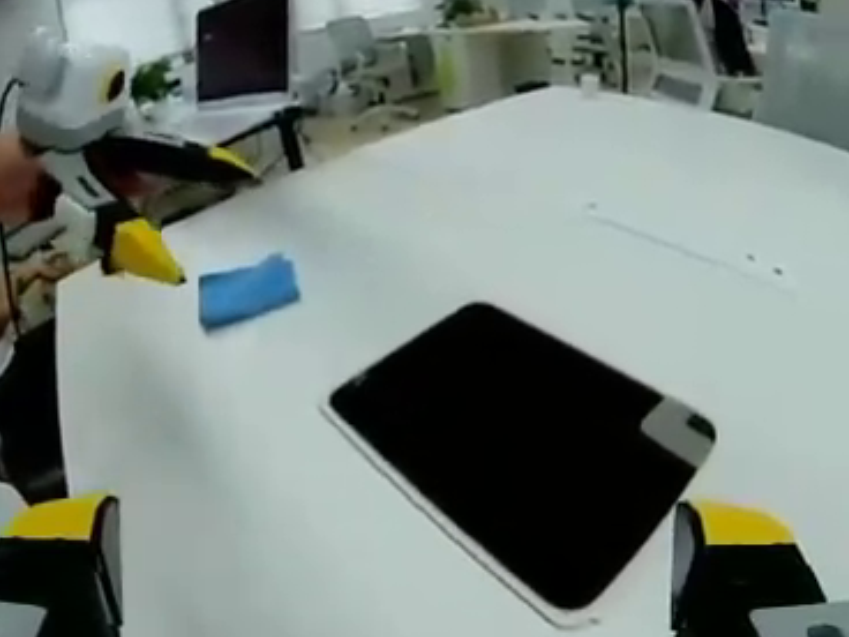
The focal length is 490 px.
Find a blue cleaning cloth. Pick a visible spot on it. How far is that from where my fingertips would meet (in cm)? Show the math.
Where the fingertips would meet: at (415, 484), depth ≈ 12.8 cm
Blue cleaning cloth: at (231, 294), depth ≈ 48.2 cm
Forward = object depth − fingertip depth = 48.2 − 12.8 = 35.4 cm
Right of the fingertips ≈ -15.7 cm
Down from the fingertips ≈ -4.7 cm
Total distance = √(forward² + right² + down²) = √(35.4² + (-15.7)² + (-4.7)²) = 39.0 cm
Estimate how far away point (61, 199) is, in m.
0.246
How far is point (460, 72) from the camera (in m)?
3.734
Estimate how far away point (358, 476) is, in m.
0.282
